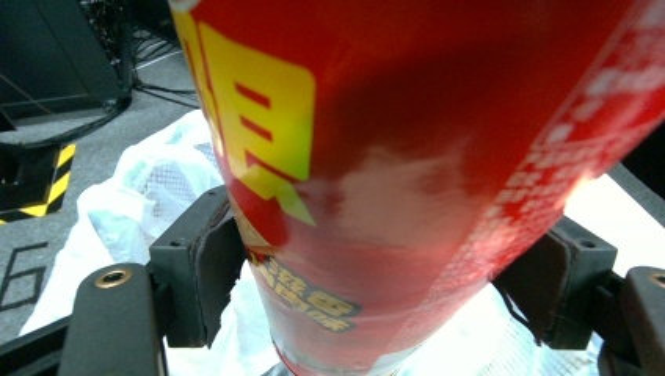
<question>How far away from the viewer does the surface at (38, 216) sit?</question>
<answer>1.190 metres.</answer>
<question>Check whether the distance from the camera to the surface at (87, 122) is below 0.81 metres.</question>
<answer>No.</answer>
<question>How far is the surface at (77, 93) from where the picture was taken?</question>
<answer>1.373 metres.</answer>
<question>Is the surface at (88, 220) more than 0.1 metres from where the picture was taken?</question>
<answer>Yes.</answer>
<question>For this image, is the camera closer to the surface at (66, 198) or not, when compared with the surface at (22, 298)?</question>
<answer>No.</answer>
